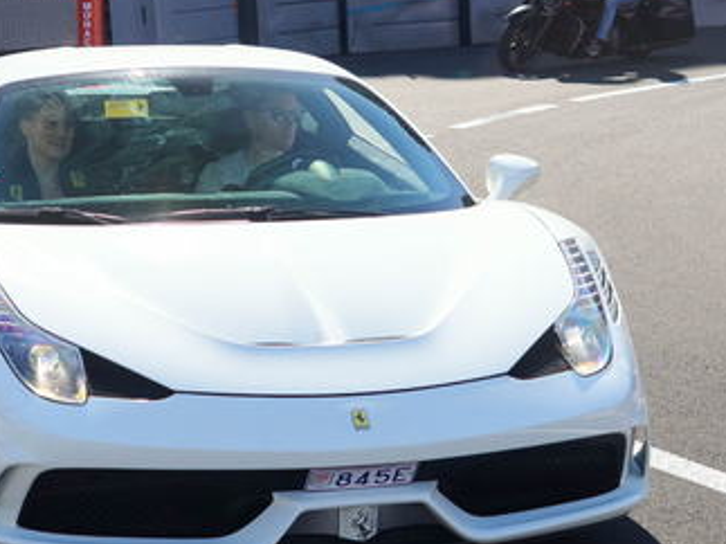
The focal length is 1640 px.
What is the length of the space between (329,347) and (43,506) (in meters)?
0.77

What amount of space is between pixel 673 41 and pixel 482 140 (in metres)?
5.92

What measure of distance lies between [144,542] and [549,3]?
13532mm

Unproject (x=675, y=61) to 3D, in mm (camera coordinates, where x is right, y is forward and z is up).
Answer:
(3301, 17496, 2226)

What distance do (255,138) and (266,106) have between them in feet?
0.42

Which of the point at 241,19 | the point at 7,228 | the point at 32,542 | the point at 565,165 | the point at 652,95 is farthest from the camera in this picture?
the point at 241,19

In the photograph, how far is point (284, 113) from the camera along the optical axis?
209 inches

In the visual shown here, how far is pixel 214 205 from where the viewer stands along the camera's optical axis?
15.9 feet

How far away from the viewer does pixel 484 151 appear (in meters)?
11.8

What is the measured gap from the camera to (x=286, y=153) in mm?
5204

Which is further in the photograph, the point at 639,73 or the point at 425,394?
the point at 639,73

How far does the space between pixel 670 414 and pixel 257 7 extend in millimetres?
14032

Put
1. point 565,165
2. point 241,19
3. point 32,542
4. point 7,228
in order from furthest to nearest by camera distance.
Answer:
point 241,19 > point 565,165 > point 7,228 > point 32,542

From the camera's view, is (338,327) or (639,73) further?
(639,73)

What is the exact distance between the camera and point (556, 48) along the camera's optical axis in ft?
56.0

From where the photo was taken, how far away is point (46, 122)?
5080 millimetres

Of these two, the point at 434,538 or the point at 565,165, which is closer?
the point at 434,538

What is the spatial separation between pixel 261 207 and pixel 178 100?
66cm

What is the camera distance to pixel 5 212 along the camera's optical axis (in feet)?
15.4

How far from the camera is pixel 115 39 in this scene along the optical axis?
19.2 m

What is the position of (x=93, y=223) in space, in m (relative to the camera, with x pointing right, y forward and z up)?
(-0.77, 4.62, 0.14)

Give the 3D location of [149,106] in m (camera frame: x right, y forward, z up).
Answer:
(-0.69, 5.25, 0.53)

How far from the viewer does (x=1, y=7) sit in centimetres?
2055
